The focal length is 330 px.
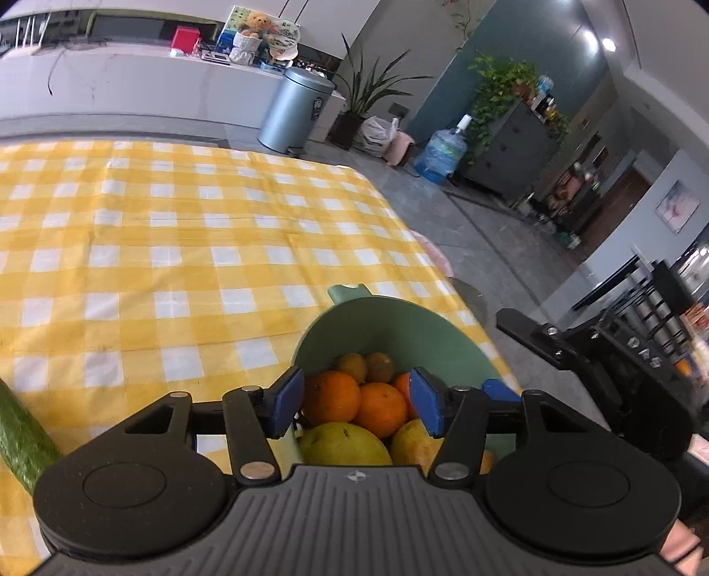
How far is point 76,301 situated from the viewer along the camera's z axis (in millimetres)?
193

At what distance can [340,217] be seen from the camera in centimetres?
46.4

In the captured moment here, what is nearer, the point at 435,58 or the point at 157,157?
the point at 157,157

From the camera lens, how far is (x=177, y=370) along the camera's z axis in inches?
8.35

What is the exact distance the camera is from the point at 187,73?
1.091 metres

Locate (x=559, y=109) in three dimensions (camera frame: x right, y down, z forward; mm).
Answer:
(2133, -1960, 2598)

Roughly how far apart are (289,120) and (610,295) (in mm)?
3206

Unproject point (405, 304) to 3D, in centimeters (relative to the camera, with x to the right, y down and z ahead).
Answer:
(3.9, 0.7, 26.3)

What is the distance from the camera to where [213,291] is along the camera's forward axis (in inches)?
10.84

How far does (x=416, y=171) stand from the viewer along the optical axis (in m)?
2.317

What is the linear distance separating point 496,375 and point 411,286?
0.198 meters

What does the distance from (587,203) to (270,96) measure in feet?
15.294

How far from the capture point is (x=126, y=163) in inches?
12.48

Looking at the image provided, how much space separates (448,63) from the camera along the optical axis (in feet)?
6.146

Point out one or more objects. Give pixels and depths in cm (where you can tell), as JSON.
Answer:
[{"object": "green cucumber", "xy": [22, 437]}, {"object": "green bowl", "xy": [390, 324], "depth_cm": 26.9}]

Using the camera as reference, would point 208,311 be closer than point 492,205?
Yes

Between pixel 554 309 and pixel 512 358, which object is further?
pixel 554 309

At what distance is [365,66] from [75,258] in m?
2.030
